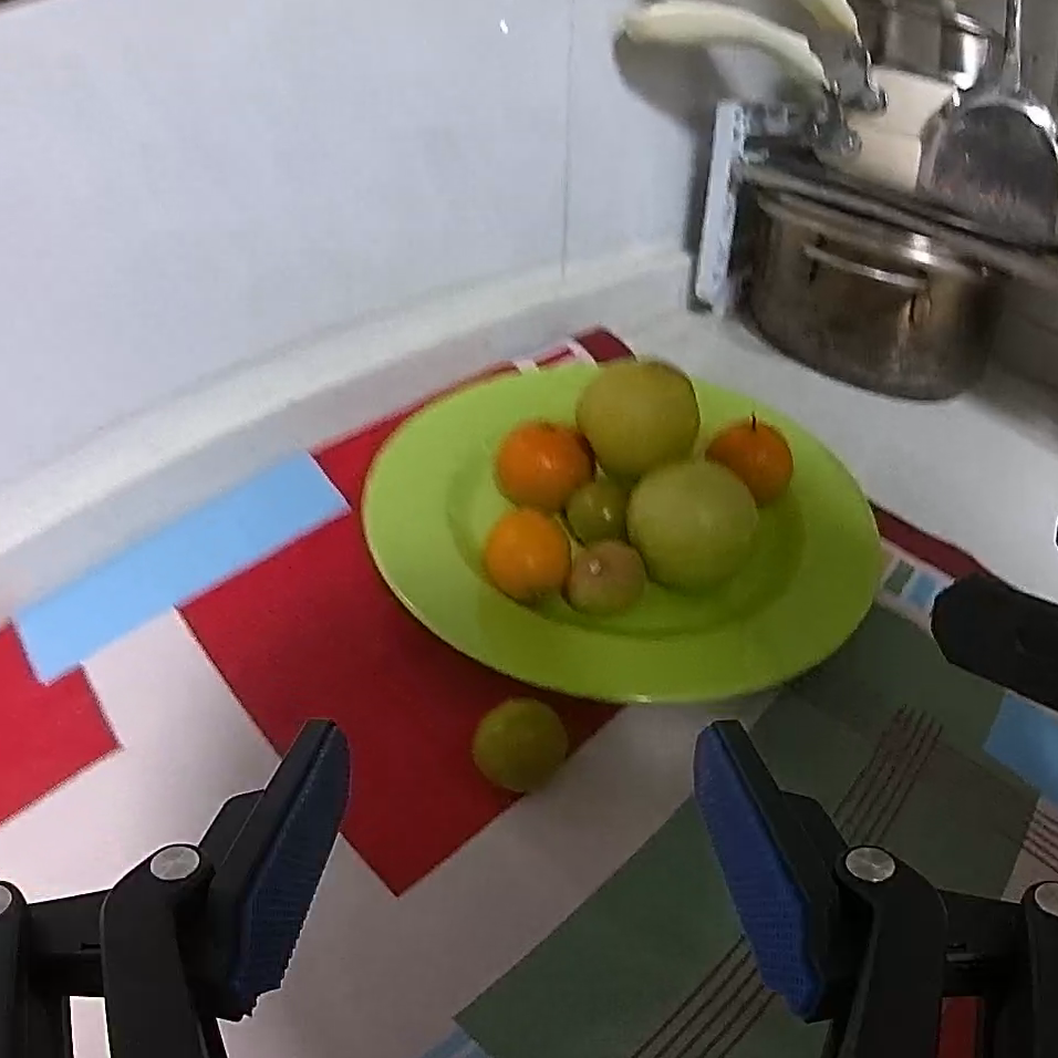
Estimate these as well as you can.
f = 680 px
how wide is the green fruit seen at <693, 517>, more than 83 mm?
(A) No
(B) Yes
(A) No
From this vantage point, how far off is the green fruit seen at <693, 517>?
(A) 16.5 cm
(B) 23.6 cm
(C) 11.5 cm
(B) 23.6 cm
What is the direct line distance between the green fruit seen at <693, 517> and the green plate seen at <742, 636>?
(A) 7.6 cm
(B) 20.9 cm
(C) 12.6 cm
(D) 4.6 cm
(D) 4.6 cm
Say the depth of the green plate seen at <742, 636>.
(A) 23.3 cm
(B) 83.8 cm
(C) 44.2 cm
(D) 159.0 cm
(A) 23.3 cm
